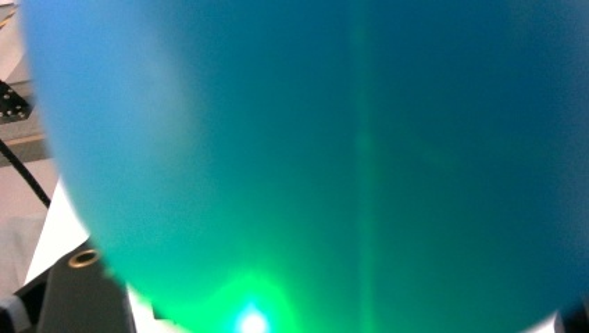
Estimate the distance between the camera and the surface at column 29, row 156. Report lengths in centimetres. around 115.6 cm
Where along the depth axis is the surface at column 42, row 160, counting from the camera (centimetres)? around 114.1 cm
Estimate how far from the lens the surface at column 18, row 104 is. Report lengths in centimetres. around 125.8 cm
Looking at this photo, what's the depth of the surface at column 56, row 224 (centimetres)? around 19.7 cm
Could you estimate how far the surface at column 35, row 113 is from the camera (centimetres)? around 127.8 cm
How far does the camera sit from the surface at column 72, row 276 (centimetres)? around 6.5 cm
